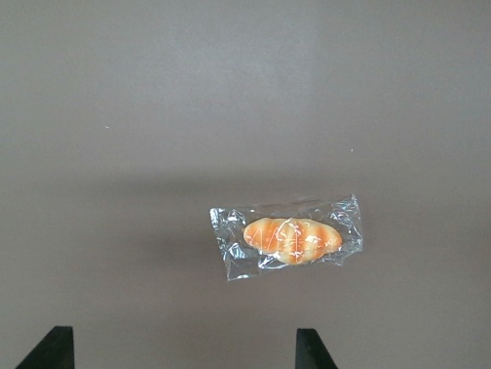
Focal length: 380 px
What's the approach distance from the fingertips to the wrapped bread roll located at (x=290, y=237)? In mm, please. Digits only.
334
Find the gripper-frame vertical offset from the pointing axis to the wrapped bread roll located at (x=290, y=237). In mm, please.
62 down
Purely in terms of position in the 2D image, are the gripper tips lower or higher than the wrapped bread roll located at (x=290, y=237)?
lower
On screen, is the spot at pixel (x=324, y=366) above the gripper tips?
no
